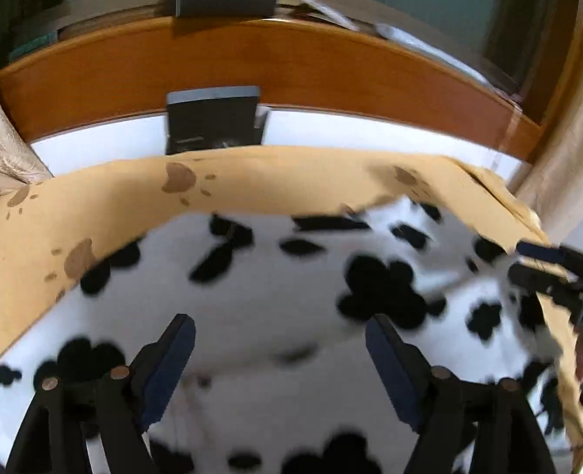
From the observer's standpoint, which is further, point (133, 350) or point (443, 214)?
point (443, 214)

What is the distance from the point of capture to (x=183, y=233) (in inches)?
7.41

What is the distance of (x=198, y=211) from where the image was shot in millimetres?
242

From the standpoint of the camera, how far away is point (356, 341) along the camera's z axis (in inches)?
6.28

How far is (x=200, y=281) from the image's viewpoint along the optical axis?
17.3 cm

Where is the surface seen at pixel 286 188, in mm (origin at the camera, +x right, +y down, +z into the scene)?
(-6, -51, 280)

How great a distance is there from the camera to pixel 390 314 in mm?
179

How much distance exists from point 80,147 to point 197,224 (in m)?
0.223

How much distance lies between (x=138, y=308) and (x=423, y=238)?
0.253m

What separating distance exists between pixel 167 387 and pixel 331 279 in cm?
14.2

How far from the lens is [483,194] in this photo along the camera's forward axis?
402 millimetres

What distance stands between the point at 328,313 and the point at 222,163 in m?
0.195

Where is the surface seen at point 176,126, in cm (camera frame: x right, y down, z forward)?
(-11.9, -11.7, 24.7)

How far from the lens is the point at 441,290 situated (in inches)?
7.94

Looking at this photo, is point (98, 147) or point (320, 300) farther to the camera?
point (98, 147)

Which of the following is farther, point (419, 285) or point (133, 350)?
point (419, 285)

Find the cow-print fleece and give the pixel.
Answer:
[268,298]

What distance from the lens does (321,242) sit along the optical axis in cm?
21.7
